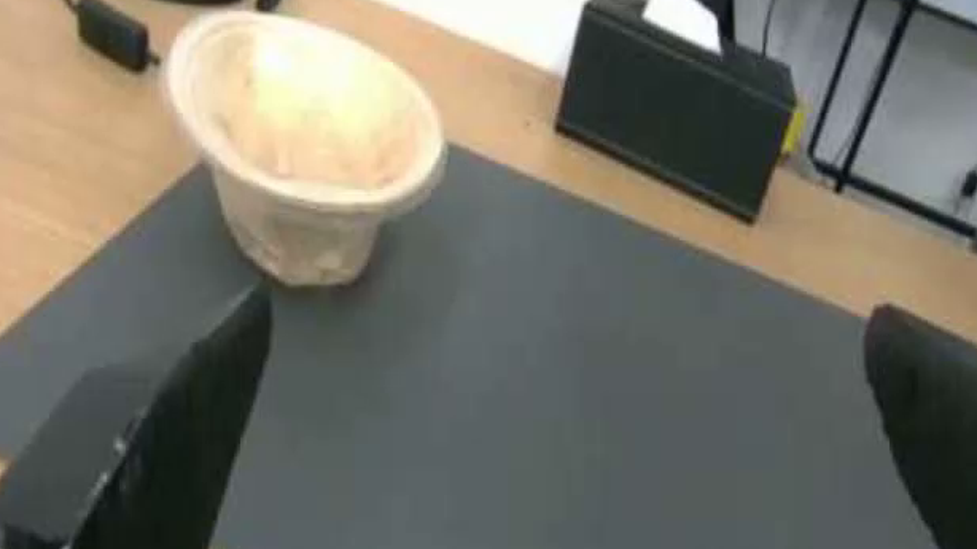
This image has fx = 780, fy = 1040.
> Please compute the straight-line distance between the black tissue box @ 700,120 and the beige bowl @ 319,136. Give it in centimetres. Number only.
33.8
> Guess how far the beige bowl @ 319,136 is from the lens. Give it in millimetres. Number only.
484
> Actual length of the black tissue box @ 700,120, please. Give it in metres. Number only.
0.188
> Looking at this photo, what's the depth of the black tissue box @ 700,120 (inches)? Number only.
26.1
